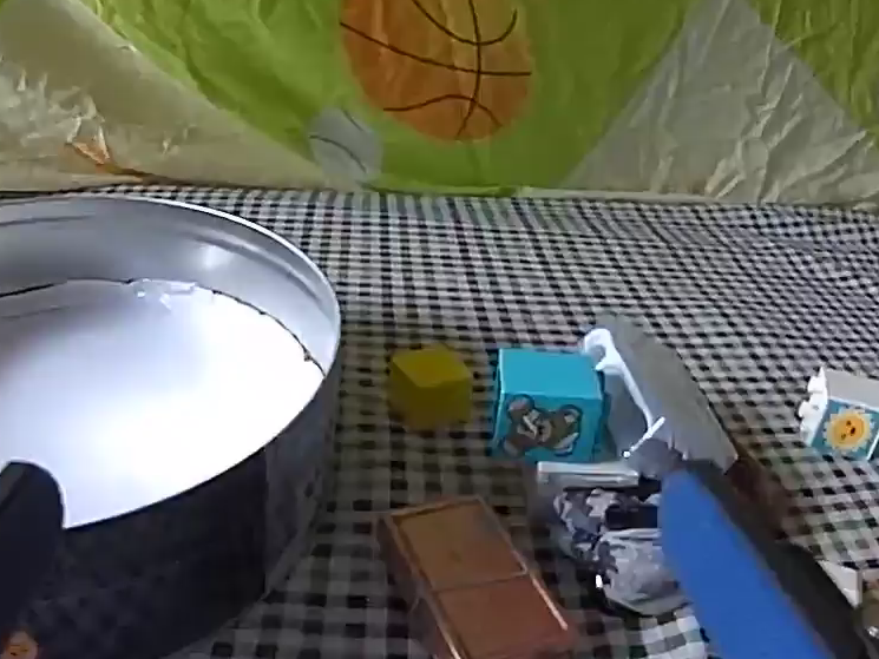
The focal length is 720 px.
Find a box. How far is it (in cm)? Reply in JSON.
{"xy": [545, 395], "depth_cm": 25.1}
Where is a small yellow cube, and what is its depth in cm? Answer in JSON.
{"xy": [427, 384], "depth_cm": 31.1}
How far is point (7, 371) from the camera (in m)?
0.323
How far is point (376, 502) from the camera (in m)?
0.272
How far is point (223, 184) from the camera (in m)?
0.591
